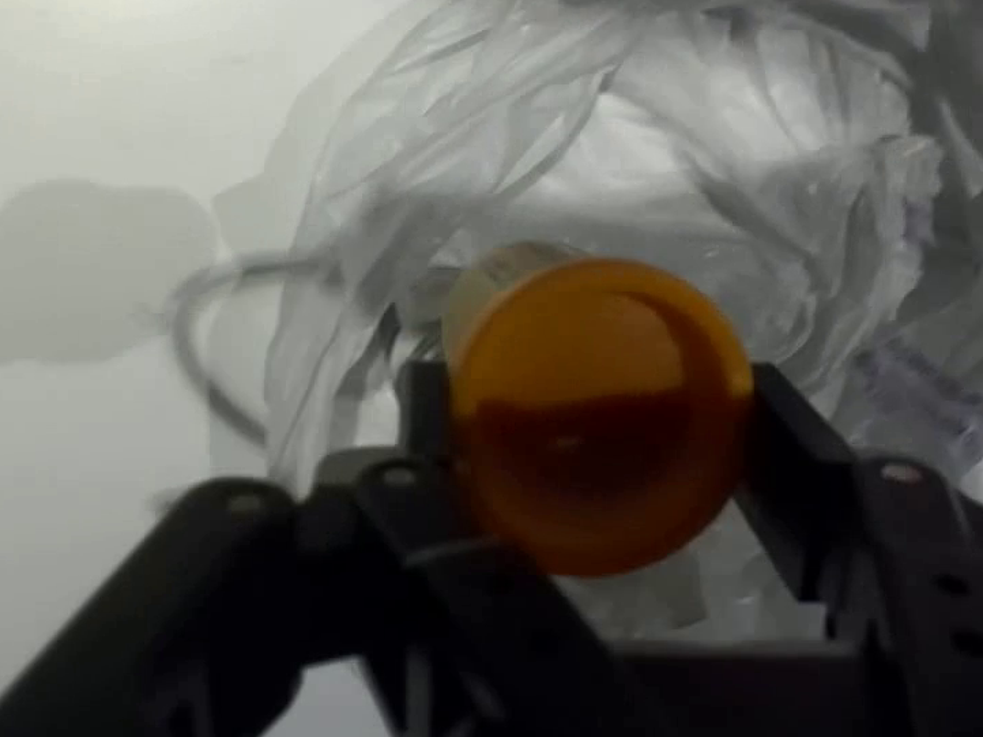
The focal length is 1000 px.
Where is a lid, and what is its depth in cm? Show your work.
Position in the image: (602, 367)
Edge pixels: (598, 260), (606, 573)
Size in pixels = √((606 - 598)² + (573 - 260)²) = 313 px
Real size ≈ 4.9 cm
Depth = focal length · real size / size in pixels = 1000 · 4.9 / 313 = 15.7 cm
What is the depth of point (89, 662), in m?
0.091
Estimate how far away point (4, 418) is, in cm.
38.8
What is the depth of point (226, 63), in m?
0.359
